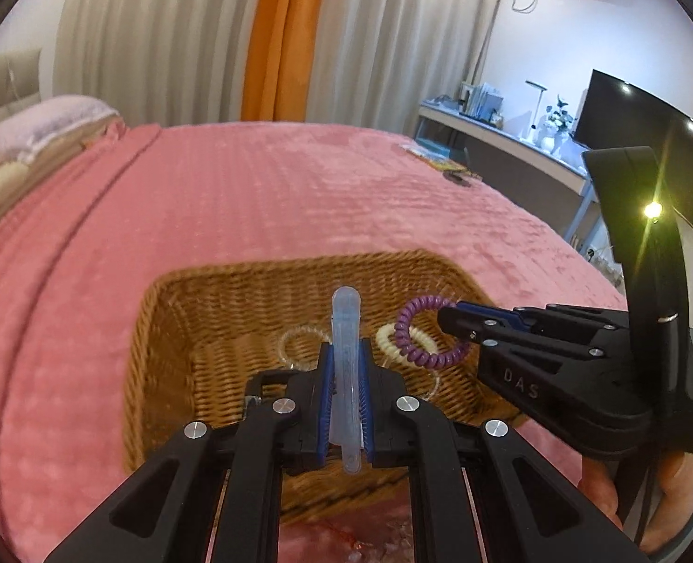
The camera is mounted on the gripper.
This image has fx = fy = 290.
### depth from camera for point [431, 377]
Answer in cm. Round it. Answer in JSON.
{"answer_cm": 22}

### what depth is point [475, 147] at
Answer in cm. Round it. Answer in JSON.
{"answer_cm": 188}

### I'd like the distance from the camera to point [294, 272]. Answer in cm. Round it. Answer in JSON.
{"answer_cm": 24}

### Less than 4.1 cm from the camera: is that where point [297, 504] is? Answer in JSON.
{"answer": false}

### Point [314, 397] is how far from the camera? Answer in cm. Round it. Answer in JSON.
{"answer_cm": 8}

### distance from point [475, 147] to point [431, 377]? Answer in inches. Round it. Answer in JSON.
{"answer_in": 87}

